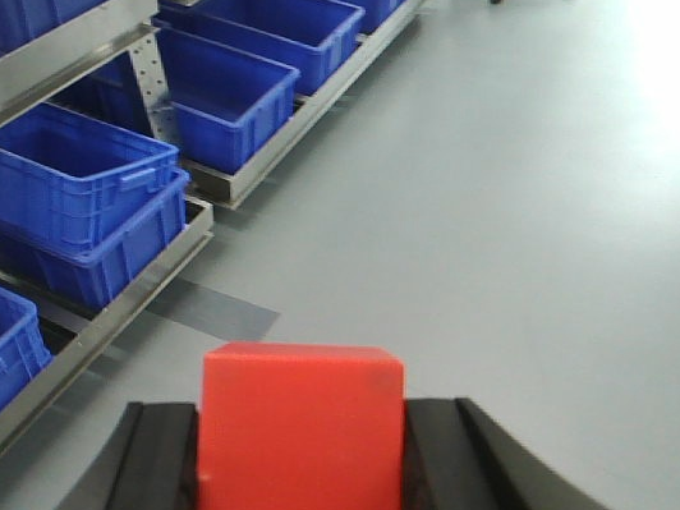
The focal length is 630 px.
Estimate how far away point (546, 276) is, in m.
1.657
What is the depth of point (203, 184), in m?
1.616
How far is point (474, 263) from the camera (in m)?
1.708
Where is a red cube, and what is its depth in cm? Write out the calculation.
Location: (303, 421)
Endpoints: (198, 449), (400, 456)
Apparent size = √((400 − 198)² + (456 − 449)²) = 202 px
Real size ≈ 3.5 cm
Distance from the camera = focal length × real size ÷ apparent size = 630 × 3.5 ÷ 202 = 10.9 cm
